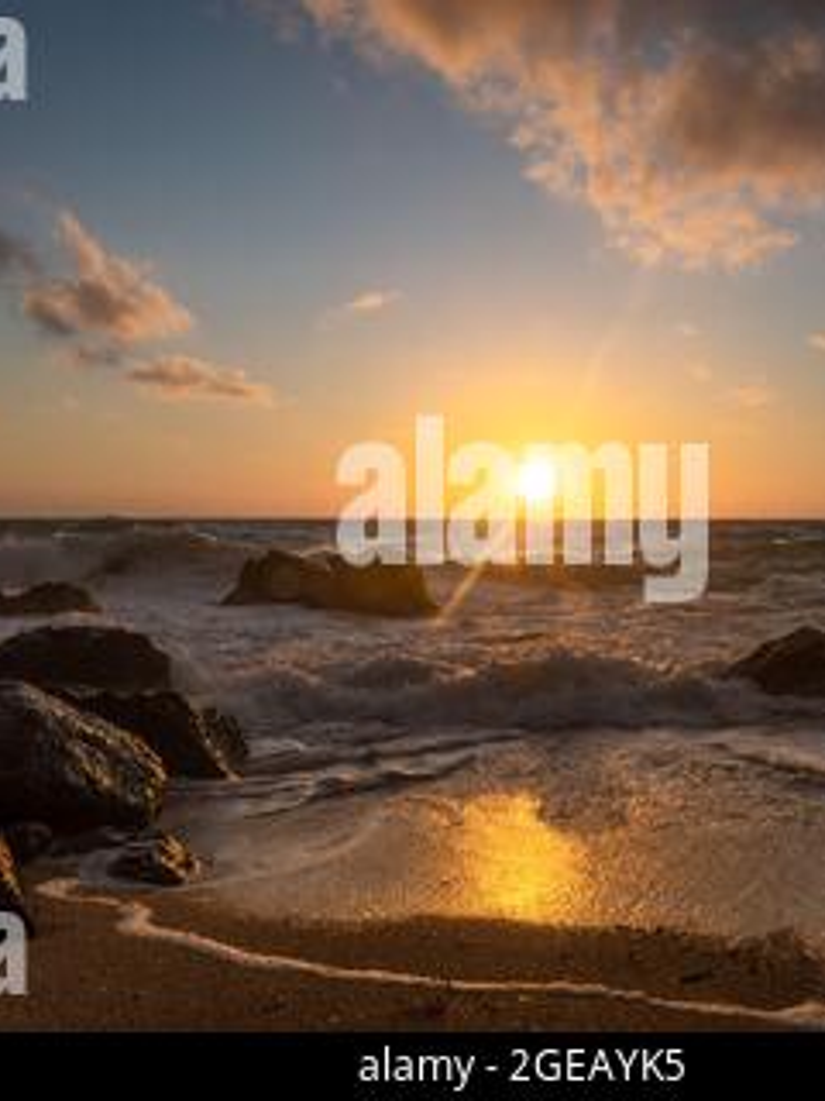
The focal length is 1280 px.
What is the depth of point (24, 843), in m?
5.895
